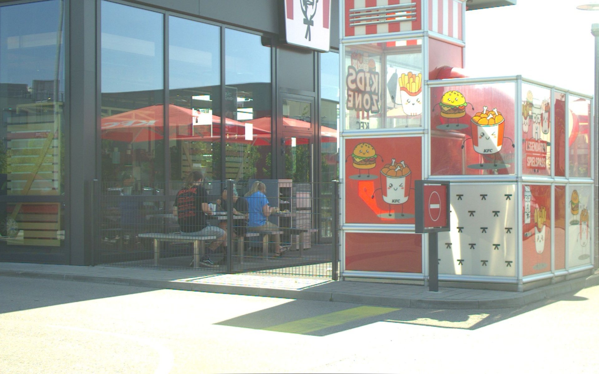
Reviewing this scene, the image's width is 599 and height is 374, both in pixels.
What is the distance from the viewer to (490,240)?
1284 centimetres

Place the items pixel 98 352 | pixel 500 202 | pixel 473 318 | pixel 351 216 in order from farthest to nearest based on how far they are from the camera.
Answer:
1. pixel 351 216
2. pixel 500 202
3. pixel 473 318
4. pixel 98 352

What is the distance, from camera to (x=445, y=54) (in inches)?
527

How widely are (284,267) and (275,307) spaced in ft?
13.7

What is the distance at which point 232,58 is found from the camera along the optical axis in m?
19.0

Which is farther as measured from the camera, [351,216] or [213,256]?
[213,256]

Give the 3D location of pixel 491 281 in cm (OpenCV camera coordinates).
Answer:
(232, 117, 1277)

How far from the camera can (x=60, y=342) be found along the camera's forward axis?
9.46 metres

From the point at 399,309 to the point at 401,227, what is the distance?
179 cm

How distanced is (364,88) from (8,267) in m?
5.88

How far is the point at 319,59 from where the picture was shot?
21.4 meters

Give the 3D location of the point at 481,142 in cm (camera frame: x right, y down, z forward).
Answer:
(249, -55, 1445)

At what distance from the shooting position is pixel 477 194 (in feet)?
42.4

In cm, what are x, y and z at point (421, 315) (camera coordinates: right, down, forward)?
(131, 140, 1130)

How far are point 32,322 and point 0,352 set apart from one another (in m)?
1.91

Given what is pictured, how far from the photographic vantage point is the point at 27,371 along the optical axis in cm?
807

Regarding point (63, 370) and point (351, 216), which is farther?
point (351, 216)

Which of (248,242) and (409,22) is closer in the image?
(409,22)

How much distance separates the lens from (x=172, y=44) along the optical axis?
17559 mm

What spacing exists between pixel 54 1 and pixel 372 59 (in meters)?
5.25

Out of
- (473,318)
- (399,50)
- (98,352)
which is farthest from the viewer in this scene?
(399,50)

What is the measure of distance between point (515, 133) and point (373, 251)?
2324mm

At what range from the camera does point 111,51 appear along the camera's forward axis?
1635 centimetres
